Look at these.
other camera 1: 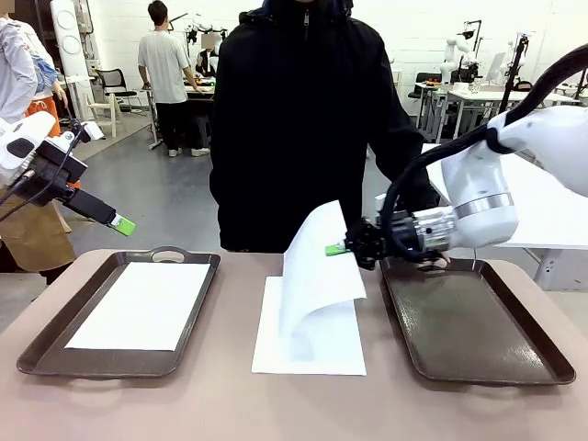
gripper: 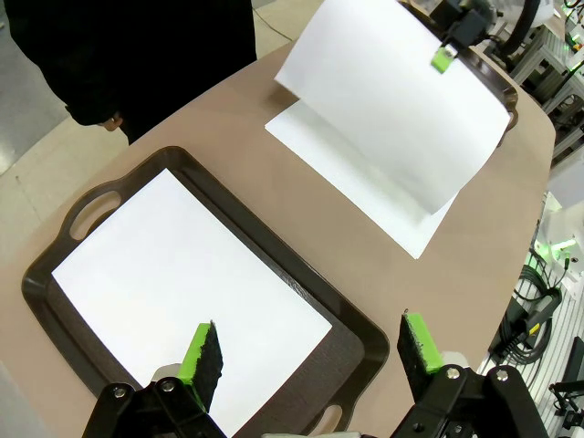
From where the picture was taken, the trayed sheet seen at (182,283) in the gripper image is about 0.371 metres away.
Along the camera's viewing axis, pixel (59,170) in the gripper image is 1.272 metres out.
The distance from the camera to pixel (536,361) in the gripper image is 0.579 metres.
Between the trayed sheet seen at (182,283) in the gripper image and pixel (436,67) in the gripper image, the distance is 0.410 metres.
